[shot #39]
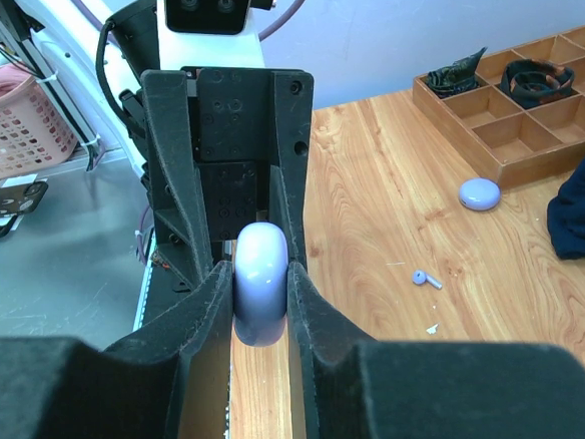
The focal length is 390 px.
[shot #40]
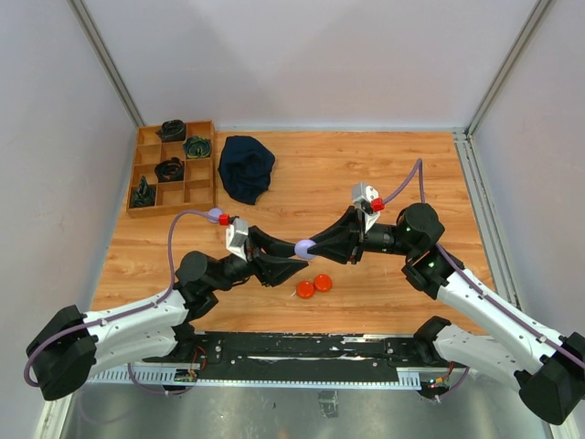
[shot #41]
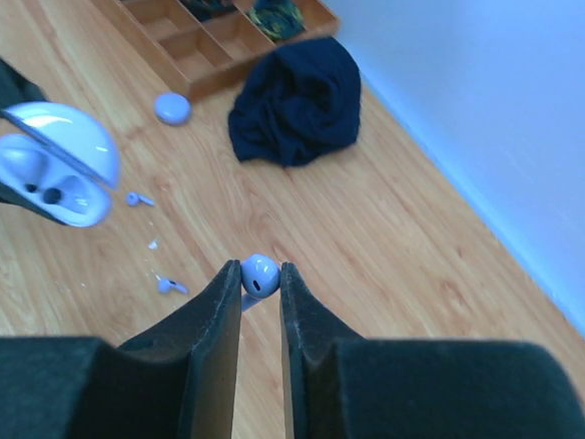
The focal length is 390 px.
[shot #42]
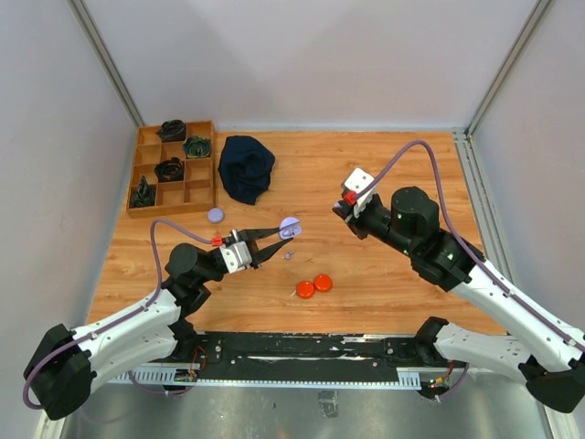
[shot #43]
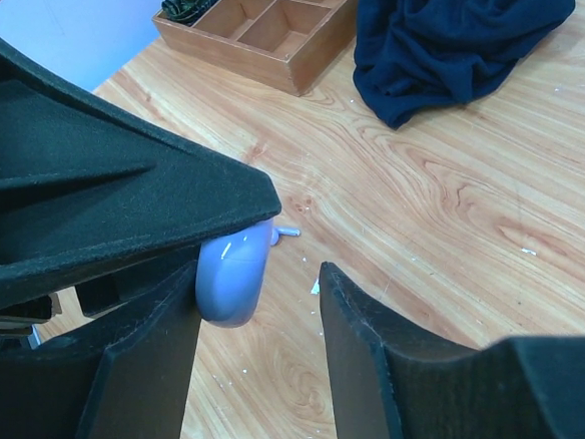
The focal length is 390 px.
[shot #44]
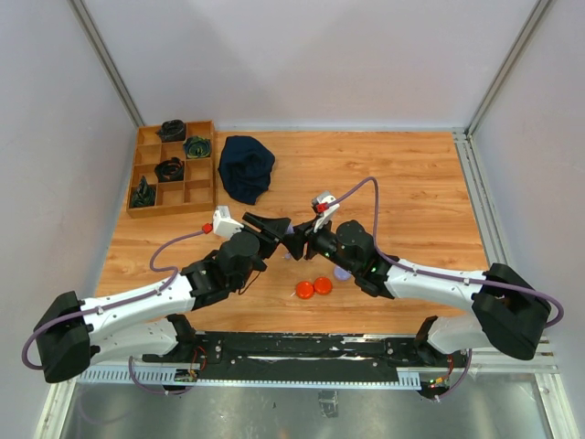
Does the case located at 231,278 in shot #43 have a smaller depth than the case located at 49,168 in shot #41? yes
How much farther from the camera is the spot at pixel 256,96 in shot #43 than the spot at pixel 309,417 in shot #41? 405 mm
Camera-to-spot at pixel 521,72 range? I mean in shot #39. approximately 598 mm
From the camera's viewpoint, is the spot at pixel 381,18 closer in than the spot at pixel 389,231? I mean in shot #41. no
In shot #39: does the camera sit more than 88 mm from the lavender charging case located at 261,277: yes
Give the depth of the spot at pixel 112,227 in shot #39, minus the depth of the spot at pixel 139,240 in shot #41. 177 mm
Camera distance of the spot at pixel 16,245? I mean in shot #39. approximately 643 mm
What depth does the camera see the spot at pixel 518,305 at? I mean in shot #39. approximately 422 mm
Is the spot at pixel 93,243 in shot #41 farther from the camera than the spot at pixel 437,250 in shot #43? yes
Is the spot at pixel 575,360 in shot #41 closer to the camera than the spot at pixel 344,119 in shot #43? no
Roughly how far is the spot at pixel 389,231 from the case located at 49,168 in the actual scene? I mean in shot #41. approximately 493 mm
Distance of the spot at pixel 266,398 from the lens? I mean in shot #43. approximately 288 mm
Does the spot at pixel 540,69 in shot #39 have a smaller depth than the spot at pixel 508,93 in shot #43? no
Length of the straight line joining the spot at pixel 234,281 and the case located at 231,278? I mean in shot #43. approximately 1 mm
